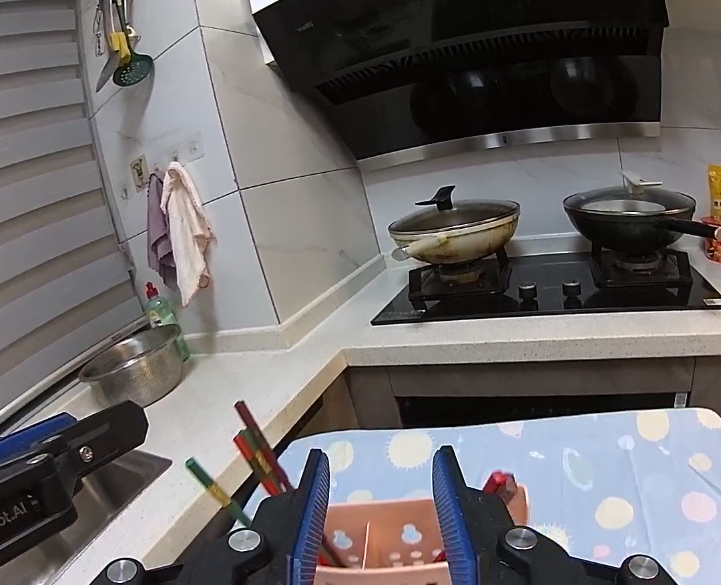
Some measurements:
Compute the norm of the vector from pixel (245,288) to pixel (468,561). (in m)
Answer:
Estimated: 0.873 m.
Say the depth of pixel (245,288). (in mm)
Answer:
892 mm or so.
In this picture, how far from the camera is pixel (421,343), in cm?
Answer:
I'd say 75.4 cm.
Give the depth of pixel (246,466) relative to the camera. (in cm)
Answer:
I'd say 54.8 cm.
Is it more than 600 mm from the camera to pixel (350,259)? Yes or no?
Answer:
yes
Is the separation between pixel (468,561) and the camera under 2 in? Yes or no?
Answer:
no
